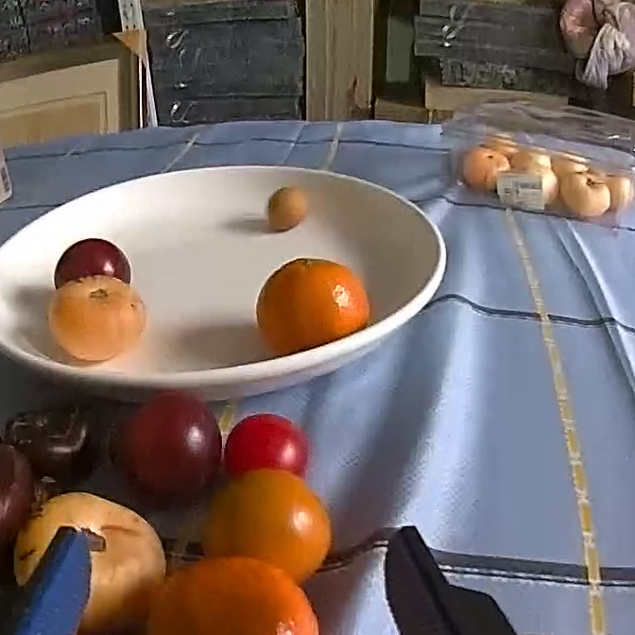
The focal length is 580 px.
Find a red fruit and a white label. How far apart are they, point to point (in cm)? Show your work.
Red fruit: at (263, 442), depth ≈ 20.5 cm
White label: at (520, 191), depth ≈ 40.6 cm
Offset in the image plane ≈ 28.3 cm
Depth offset = 40.6 - 20.5 = 20.1 cm
Straight-line distance = √(offset in the image plane² + depth offset²) = √(28.3² + 20.1²) = 34.7 cm
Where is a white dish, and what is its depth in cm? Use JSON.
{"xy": [195, 238], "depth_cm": 38.8}
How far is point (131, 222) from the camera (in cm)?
39.6
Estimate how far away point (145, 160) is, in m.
0.578
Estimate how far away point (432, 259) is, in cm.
28.3
